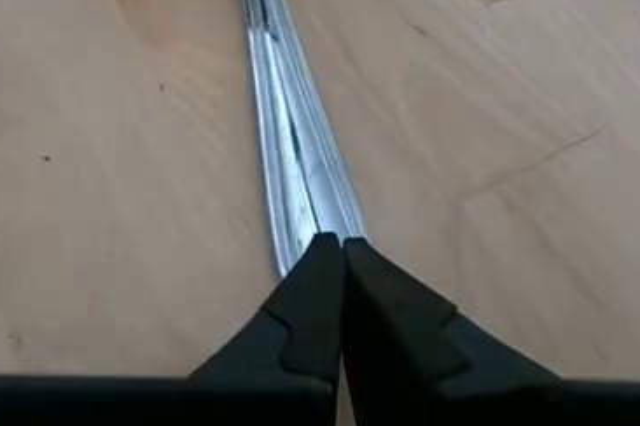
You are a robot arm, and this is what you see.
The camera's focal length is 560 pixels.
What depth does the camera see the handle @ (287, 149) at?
12.3 cm

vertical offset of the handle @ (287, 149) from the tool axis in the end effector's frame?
up: 1.4 cm

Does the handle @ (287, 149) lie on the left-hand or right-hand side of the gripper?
left

